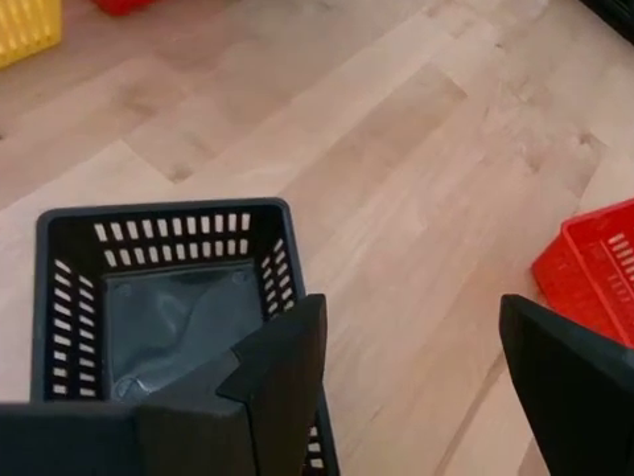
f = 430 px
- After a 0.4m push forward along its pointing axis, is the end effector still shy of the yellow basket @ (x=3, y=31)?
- no
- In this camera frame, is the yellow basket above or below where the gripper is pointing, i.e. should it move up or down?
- up
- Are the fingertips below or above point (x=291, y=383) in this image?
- above
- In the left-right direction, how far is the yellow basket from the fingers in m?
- 0.221m left
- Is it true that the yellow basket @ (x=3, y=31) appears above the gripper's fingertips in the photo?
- yes
